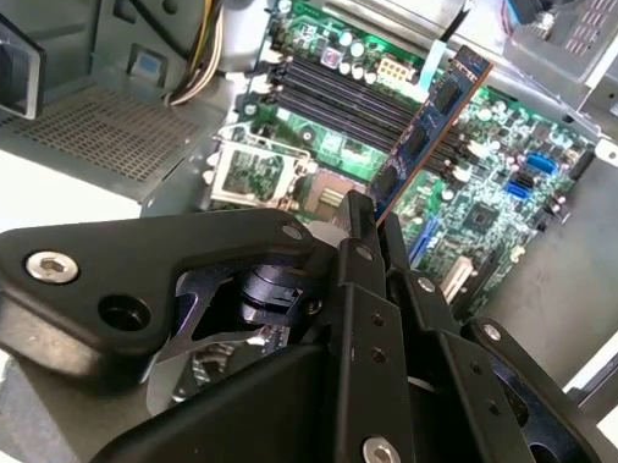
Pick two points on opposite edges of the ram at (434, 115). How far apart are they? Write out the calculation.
Real size: about 5.6 cm
Edge pixels: (375, 199), (478, 55)
Size in the image = sqrt((478 - 375)^2 + (199 - 55)^2) = 177 px
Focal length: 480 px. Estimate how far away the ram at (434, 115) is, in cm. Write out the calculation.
Depth = focal length * real size / size in the image = 480 * 5.6 / 177 = 15.2 cm
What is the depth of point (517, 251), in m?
0.385
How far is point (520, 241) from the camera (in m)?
0.381
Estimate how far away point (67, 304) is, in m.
0.066
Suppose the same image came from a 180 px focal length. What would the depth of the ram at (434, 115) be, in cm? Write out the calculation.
Depth = focal length * real size / size in the image = 180 * 5.6 / 177 = 5.7 cm
